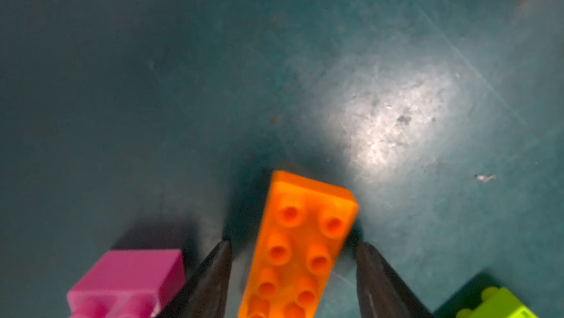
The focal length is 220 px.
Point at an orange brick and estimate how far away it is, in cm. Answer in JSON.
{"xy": [310, 210], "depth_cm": 7.5}
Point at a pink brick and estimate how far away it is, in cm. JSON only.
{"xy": [134, 280], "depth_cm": 7.4}
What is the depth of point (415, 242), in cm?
9.4
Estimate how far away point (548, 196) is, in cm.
9.1
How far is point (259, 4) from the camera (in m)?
0.068
